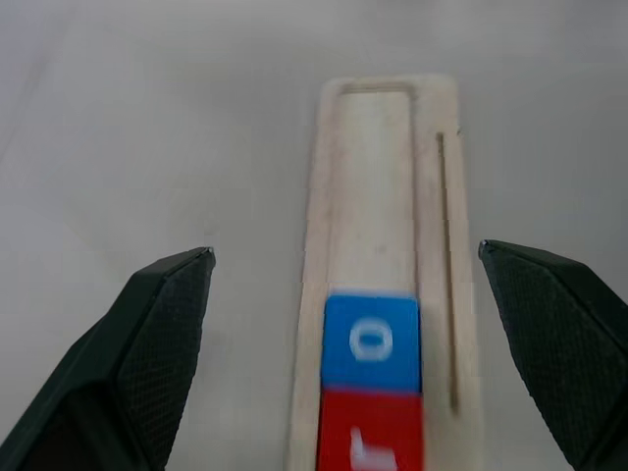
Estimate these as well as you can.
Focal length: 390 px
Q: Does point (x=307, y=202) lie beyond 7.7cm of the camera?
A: Yes.
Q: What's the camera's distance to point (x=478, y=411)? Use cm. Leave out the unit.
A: 11.7
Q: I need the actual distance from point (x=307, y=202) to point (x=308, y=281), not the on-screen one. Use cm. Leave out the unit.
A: 3.3
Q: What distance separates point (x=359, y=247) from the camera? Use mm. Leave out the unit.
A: 145
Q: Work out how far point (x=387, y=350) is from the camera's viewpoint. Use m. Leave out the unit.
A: 0.125
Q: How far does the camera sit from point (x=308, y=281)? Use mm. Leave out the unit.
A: 142
